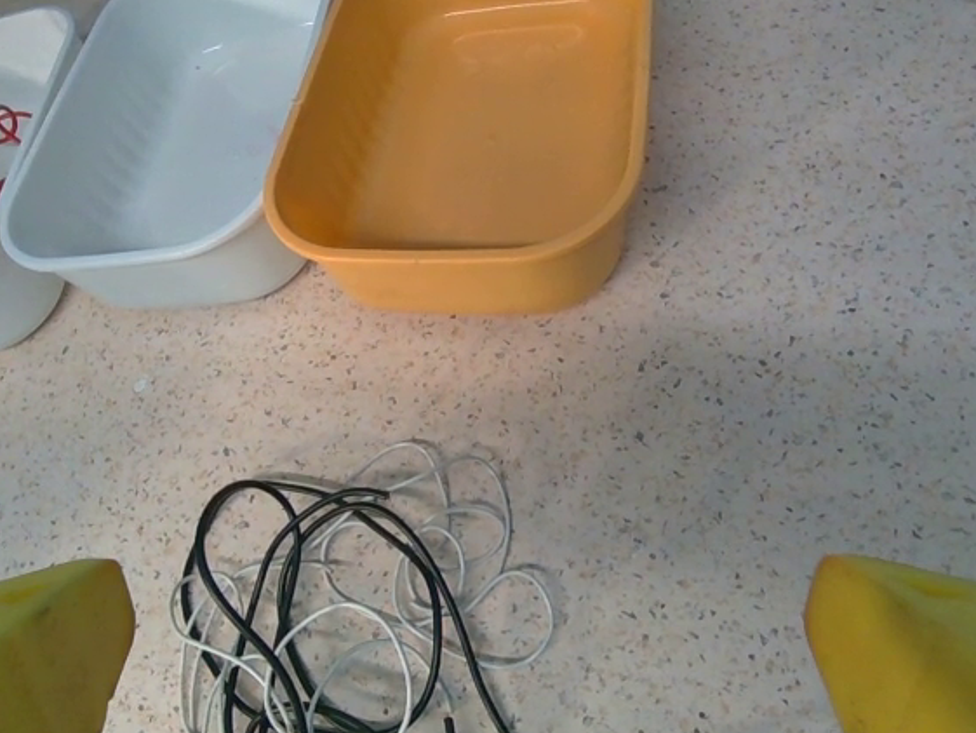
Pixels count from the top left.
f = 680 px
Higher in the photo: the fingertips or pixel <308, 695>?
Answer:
the fingertips
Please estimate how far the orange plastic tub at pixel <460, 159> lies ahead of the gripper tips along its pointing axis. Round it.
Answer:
31 cm
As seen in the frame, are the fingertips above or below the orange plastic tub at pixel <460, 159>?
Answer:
below
